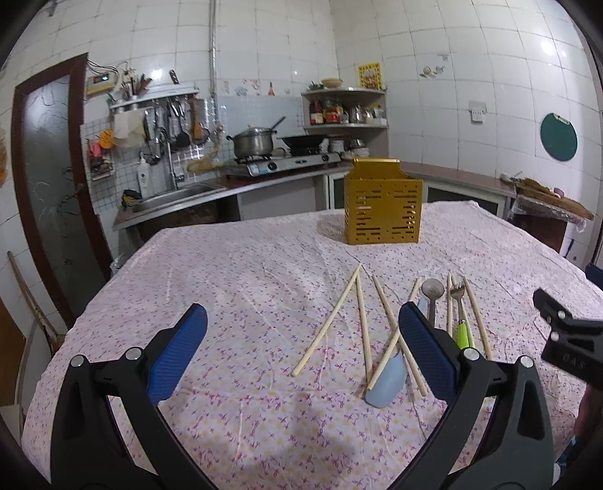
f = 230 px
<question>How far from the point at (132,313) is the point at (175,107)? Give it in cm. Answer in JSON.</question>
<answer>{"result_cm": 135.2}</answer>
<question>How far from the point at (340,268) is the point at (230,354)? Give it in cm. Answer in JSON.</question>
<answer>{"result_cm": 22.2}</answer>
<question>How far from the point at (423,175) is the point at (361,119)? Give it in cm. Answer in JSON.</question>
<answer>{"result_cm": 84.9}</answer>
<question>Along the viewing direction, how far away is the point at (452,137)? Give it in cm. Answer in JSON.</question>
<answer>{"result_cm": 138.4}</answer>
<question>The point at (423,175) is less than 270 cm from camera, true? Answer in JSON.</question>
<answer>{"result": true}</answer>
